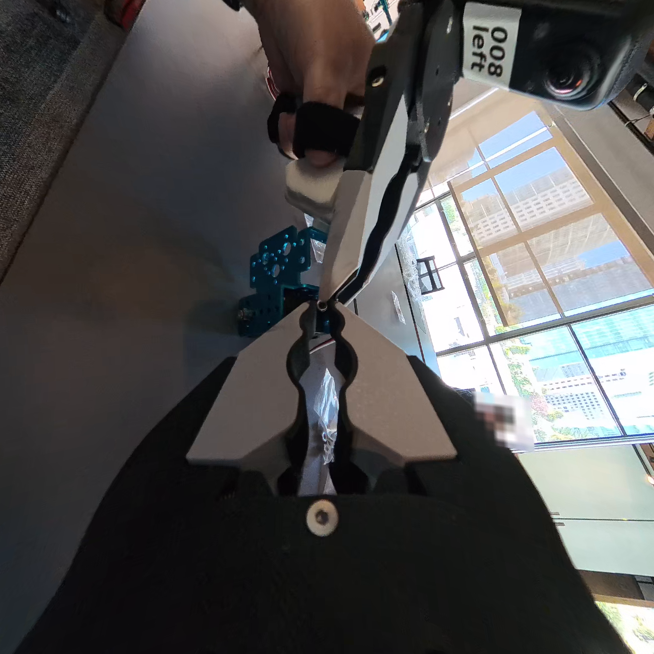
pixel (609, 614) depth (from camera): 225 cm
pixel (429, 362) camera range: 63 cm
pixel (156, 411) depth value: 11 cm
